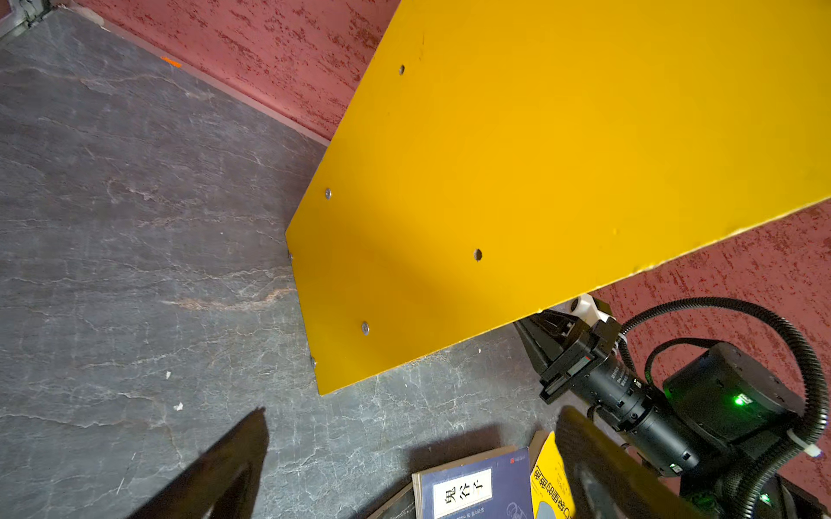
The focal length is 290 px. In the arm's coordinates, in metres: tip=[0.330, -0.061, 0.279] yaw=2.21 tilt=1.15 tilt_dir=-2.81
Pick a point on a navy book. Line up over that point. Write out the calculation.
Navy book: at (468, 489)
Going straight down, the gripper lands at: (246, 454)
Offset right in the picture: about 0.252 m
Offset up in the picture: about -0.032 m
Picture right, in the arm's axes = (cos(yaw), sin(yaw)) = (cos(2.21), sin(2.21)) = (-0.597, 0.803)
Picture up, in the arm's axes = (-sin(yaw), cos(yaw)) = (-0.803, -0.597)
Move = offset right * picture right + offset up * picture up = 0.252 * (-0.597, 0.803) + (-0.032) * (-0.803, -0.597) = (-0.125, 0.221) m
Goal = tip + move = (0.330, -0.061) + (-0.125, 0.221) = (0.205, 0.160) m
Length of the move = sqrt((-0.125)^2 + 0.221^2) = 0.254 m
Lined up already (within 0.02 m)? 0.254 >= 0.02, so no
